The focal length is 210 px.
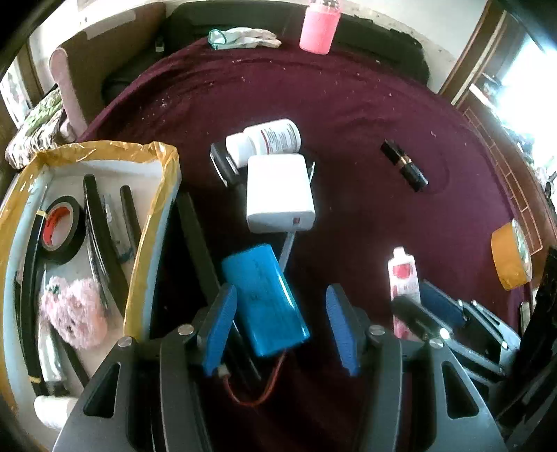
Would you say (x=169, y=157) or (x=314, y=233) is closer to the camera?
(x=169, y=157)

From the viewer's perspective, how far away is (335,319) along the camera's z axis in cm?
9.8

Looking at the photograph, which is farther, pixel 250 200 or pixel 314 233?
pixel 314 233

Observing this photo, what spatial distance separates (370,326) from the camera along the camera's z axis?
0.261 feet

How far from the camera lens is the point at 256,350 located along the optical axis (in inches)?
4.40

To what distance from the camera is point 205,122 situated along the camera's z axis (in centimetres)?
20.4

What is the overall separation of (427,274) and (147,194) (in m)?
0.261

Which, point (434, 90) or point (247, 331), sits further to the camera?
point (434, 90)

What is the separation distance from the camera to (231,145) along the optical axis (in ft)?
0.529

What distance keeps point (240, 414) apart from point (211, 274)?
9.6cm

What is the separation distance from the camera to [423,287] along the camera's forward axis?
14.5 centimetres

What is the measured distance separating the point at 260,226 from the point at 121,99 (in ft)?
0.932

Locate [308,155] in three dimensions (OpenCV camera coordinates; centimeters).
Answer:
(2.9, -8.1, 20.2)

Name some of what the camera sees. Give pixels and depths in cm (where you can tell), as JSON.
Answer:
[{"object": "white pill bottle", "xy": [264, 140], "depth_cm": 16.2}, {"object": "white charger", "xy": [278, 193], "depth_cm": 14.3}, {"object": "blue battery pack", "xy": [266, 300], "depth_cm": 12.2}, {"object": "black tape roll", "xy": [62, 229]}, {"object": "tape-edged box", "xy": [153, 222], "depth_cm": 11.3}]

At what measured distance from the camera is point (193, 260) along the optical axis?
13.0 centimetres

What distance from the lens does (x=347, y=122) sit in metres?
0.242

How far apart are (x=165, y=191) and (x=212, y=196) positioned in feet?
0.147

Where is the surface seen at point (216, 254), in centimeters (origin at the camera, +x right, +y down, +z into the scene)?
(-4.5, 1.3, 14.7)
